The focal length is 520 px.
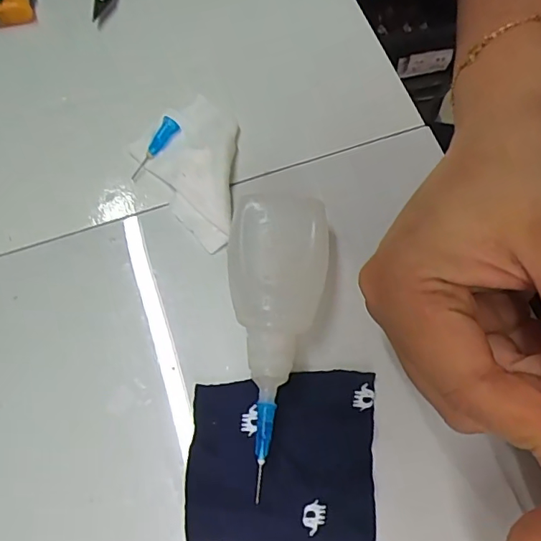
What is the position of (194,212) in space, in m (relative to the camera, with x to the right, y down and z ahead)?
(-0.030, -0.023, 0.207)

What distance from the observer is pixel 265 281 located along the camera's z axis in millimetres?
175

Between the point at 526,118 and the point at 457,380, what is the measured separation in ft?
0.257

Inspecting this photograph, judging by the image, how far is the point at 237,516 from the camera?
16.7cm

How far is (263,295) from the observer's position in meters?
0.174

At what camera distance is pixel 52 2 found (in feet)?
0.839

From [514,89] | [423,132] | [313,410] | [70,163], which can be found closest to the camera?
[514,89]

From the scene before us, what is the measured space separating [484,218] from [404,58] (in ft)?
2.566

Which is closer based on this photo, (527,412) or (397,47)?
(527,412)

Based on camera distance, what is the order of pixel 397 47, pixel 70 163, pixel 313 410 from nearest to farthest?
1. pixel 313 410
2. pixel 70 163
3. pixel 397 47

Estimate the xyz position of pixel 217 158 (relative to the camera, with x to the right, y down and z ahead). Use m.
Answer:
(-0.022, -0.047, 0.214)

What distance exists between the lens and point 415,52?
82.1 cm

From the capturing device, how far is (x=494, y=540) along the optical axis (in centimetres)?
16.2

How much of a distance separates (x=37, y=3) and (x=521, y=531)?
0.290 metres

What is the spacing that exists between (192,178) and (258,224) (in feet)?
0.144

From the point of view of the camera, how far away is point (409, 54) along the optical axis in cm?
82.2

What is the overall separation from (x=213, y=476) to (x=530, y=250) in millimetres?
120

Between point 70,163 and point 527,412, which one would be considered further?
point 70,163

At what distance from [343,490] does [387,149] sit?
139 mm

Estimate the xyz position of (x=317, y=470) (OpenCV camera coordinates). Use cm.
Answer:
(1.6, 6.7, 17.2)

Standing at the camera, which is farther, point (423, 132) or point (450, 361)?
point (423, 132)

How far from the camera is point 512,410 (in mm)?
124

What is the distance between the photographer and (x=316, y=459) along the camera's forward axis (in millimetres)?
174
